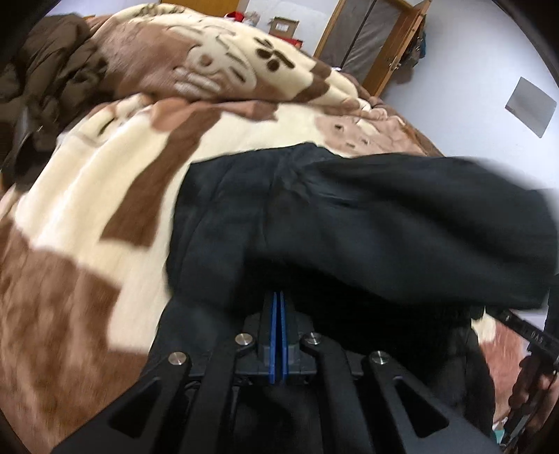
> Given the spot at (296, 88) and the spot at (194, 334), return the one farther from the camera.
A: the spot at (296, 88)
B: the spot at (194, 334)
A
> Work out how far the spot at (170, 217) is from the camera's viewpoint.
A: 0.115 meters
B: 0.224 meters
B
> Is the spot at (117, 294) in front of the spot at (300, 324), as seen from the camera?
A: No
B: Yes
A
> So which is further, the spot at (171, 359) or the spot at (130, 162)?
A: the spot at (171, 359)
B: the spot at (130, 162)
B
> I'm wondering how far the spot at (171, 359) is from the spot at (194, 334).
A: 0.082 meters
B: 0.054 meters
A
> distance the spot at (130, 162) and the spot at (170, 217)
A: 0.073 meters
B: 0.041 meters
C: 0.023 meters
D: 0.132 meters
D
